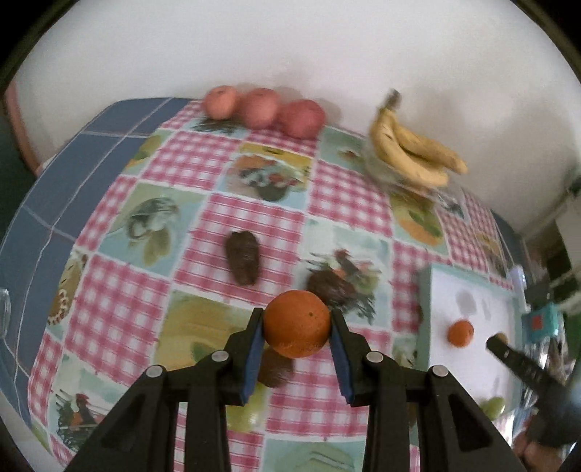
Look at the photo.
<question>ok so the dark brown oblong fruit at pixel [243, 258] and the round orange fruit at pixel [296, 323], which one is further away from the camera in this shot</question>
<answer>the dark brown oblong fruit</answer>
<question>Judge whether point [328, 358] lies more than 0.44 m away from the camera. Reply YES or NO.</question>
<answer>NO</answer>
